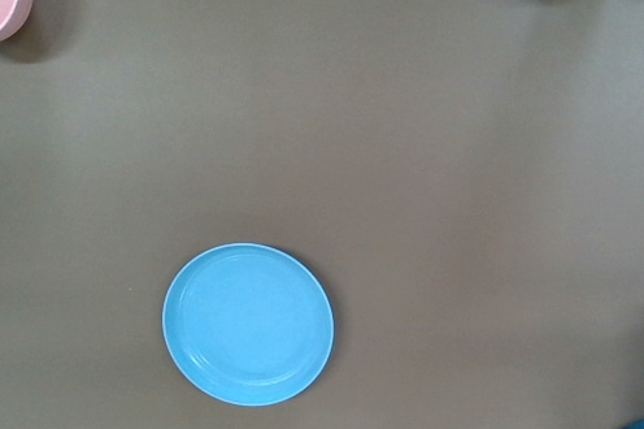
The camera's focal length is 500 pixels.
Before I pick it up, is the blue plate seen at (247, 316) wider than 16 centimeters?

yes

Please report the distance between the lens and the blue plate seen at (247, 316).

about 59.9 centimeters

